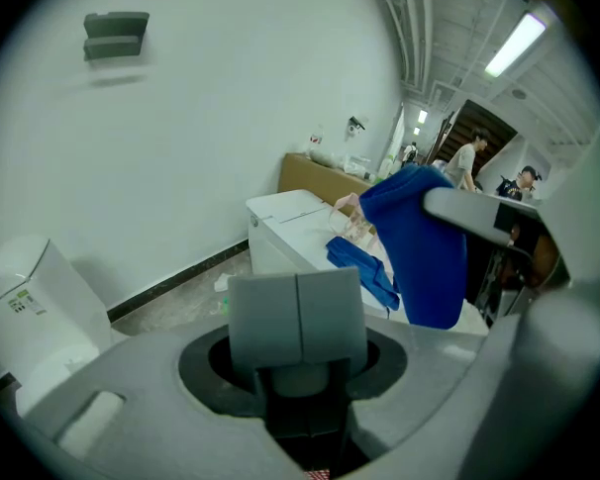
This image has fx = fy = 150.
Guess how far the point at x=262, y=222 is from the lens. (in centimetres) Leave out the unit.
50.7
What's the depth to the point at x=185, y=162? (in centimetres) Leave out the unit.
43.9
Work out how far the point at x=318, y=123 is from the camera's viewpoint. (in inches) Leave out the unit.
34.8
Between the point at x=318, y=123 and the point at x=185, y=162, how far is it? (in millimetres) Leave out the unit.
898
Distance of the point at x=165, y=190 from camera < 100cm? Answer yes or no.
yes
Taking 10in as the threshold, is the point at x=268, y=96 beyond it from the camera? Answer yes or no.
yes
